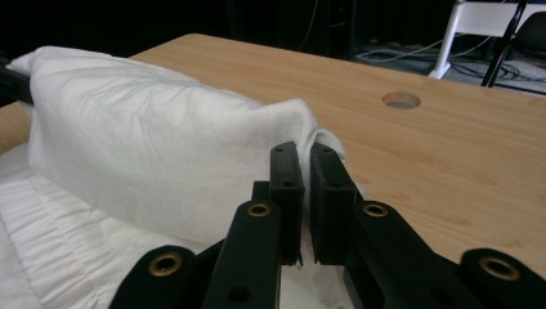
Question: Give me the depth of the point at (66, 206). [centimeters]
Answer: The camera is 27.0 cm from the point at (66, 206).

Question: Check which of the point at (103, 80) and the point at (354, 178) is farther from the camera.
Answer: The point at (354, 178) is farther.

Question: Estimate how far from the lens the point at (353, 125) is. [centimeters]
Answer: Estimated at 34.2 cm.

Question: Tell me the distance from the viewpoint to the point at (524, 75). [centimeters]
Answer: Close to 158.9 cm.

Question: distance from camera to the point at (81, 65) (centimeters)?
Answer: 23.2 cm or so.

